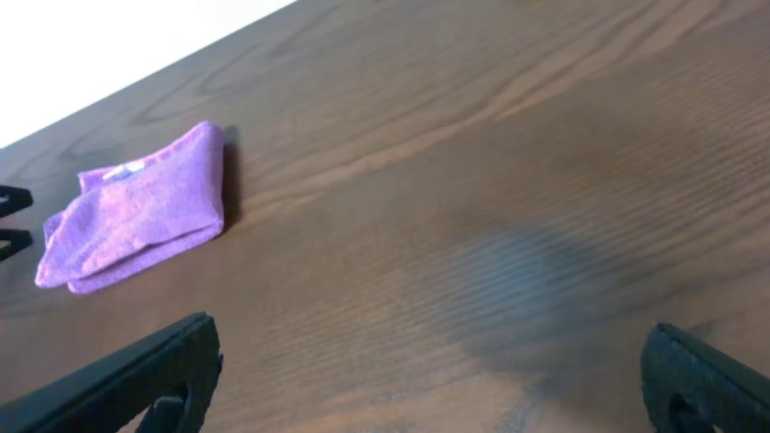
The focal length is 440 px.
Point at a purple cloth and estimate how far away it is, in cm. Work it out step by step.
Location: (144, 212)
Edges: (46, 249), (222, 176)
Span in the image = √((222 − 46)² + (249 − 176)²) = 191 px
Physical span ≈ 15.2 cm
Distance from the camera = focal length × physical span / span in the image = 440 × 15.2 / 191 = 35.0 cm
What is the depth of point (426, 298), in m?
0.261
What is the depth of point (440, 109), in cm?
35.0
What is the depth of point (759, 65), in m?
0.271
